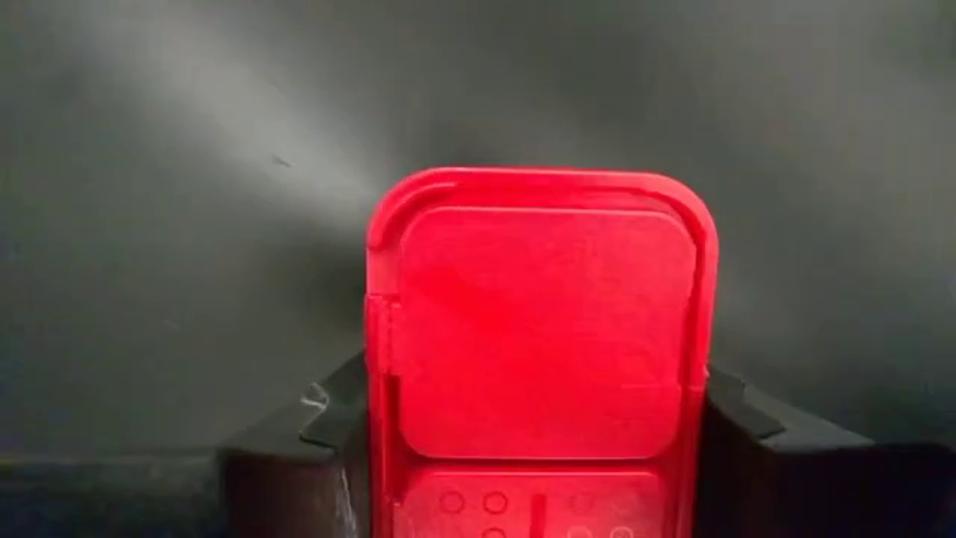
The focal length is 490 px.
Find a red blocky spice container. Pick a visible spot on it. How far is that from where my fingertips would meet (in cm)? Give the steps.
Where the fingertips would meet: at (521, 348), depth: about 10.9 cm
Red blocky spice container: at (542, 268), depth: about 6.5 cm
Forward = object depth - fingertip depth = 6.5 - 10.9 = -4.4 cm
Right of the fingertips: about -0.1 cm
Down from the fingertips: about -1.8 cm
Distance = sqrt(forward^2 + right^2 + down^2) = sqrt((-4.4)^2 + (-0.1)^2 + (-1.8)^2) = 4.8 cm
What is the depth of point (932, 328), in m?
0.156
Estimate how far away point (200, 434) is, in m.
0.156
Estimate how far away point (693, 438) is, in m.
0.072
